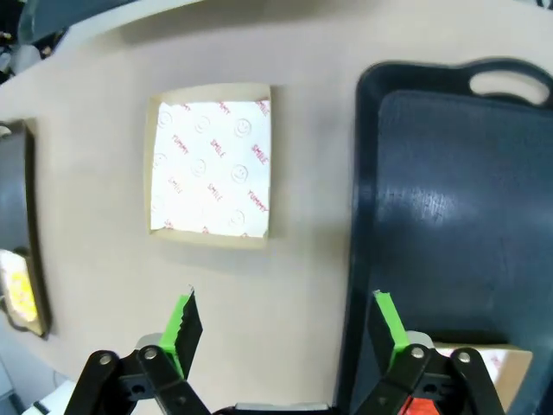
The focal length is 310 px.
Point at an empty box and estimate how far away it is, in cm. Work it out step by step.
Location: (211, 165)
Edge pixels: (205, 243), (209, 84)
Size in the image = sqrt((209 - 205)^2 + (243 - 84)^2) = 159 px
Actual size ≈ 15.2 cm
Distance from the camera = focal length * actual size / size in the image = 310 * 15.2 / 159 = 29.6 cm
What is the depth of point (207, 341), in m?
0.333
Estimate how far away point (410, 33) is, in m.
0.232
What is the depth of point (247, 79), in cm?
27.9
